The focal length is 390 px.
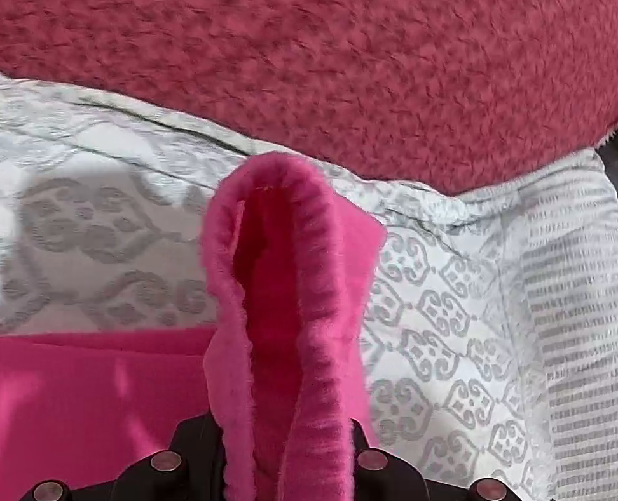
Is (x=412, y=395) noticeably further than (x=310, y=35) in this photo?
Yes

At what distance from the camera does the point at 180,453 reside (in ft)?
0.262

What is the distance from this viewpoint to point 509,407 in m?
0.459

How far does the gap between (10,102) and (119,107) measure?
100 millimetres

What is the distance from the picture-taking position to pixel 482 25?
0.312m

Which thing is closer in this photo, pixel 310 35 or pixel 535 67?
pixel 310 35

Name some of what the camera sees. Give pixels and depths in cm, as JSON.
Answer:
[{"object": "bedspread", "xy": [590, 380], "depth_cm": 42.5}, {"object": "pink pants", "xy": [24, 411], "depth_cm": 15.5}]

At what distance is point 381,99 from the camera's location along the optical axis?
14.55 inches

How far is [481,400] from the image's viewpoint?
43.0cm

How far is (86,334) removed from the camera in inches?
7.94

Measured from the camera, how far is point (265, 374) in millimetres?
92

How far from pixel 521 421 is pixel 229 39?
57.4cm

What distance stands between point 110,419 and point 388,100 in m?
0.363

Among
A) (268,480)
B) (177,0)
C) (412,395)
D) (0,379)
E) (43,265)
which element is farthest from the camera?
(412,395)

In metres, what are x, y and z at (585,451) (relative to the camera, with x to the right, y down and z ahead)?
(0.401, 0.266, 0.393)

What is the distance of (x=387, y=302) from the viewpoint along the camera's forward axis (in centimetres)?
41.6

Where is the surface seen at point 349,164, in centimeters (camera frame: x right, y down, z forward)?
(4.8, -10.0, 44.6)

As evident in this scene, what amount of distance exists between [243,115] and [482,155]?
0.311 metres
